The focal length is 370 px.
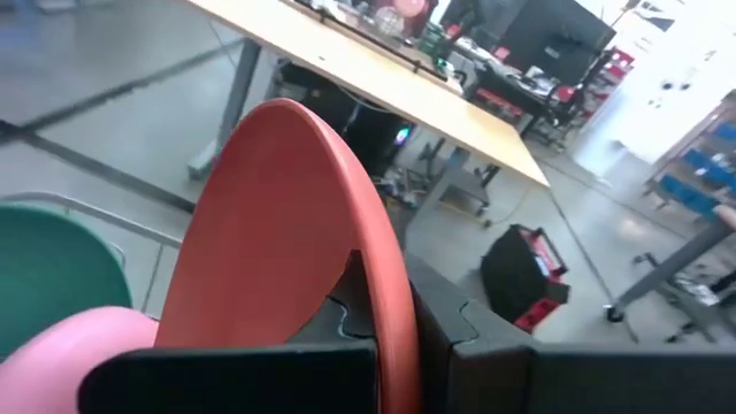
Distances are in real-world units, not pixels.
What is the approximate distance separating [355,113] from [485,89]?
0.935m

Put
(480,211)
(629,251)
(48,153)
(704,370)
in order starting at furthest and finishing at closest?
1. (629,251)
2. (480,211)
3. (48,153)
4. (704,370)

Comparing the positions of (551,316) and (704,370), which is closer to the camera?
(704,370)

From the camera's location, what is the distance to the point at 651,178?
468.7 centimetres

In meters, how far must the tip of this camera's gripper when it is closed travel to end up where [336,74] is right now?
1.514

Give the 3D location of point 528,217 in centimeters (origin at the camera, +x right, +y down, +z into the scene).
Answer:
(142.2, 11.2, 328.3)

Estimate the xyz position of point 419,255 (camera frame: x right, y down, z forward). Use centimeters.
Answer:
(31.2, 30.0, 222.2)

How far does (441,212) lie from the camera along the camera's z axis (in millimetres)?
2726

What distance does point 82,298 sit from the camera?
0.239 metres

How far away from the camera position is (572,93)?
2363mm

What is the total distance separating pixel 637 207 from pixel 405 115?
469.0 centimetres

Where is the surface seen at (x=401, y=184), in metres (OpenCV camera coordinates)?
(0.251, -0.146, 2.658)

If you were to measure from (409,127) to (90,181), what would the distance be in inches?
69.87

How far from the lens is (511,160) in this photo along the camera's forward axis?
5.533ft

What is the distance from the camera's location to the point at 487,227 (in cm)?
287.4

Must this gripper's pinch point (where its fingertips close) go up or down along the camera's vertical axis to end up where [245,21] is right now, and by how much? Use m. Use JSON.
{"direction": "up", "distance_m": 0.759}

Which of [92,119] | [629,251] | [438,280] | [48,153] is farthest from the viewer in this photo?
[629,251]

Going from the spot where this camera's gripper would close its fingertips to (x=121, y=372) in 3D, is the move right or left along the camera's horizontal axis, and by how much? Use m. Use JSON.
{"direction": "left", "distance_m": 0.033}

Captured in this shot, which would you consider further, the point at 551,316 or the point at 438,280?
the point at 551,316

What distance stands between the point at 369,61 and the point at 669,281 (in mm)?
2663

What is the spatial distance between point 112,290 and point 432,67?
2.318 meters

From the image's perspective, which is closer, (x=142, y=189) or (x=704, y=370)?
(x=704, y=370)

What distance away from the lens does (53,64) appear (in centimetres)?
202.9

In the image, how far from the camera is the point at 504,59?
246.0 cm

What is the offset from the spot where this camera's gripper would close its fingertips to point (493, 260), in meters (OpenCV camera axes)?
(0.764, 0.317, 2.165)

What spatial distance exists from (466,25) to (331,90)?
43.18 inches

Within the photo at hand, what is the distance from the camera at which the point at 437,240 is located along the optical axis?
7.981 feet
